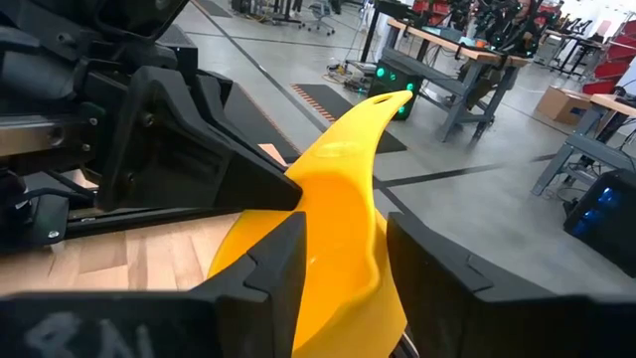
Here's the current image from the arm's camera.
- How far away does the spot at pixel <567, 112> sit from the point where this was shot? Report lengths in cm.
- 437 cm.
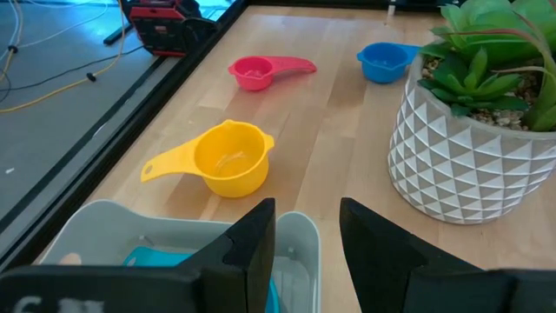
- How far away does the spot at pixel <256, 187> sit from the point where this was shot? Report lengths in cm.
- 31 cm.
